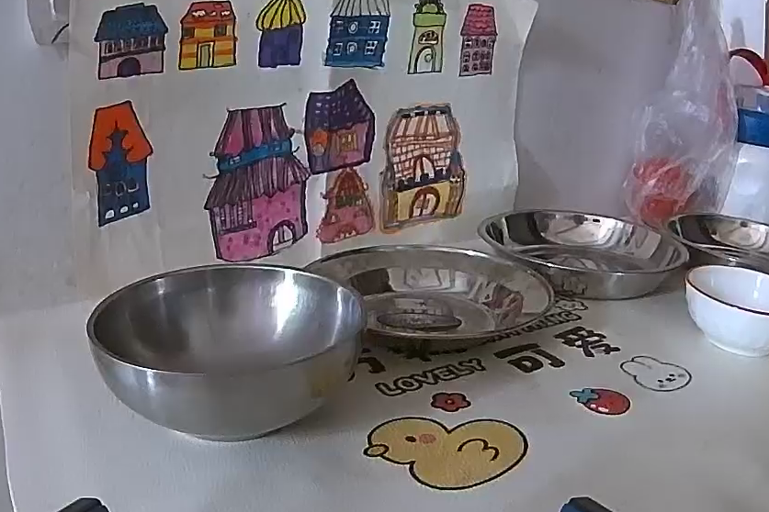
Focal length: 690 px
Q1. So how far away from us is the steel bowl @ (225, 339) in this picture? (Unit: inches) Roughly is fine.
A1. 13 inches

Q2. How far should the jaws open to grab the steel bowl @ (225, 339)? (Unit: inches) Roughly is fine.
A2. 4 inches

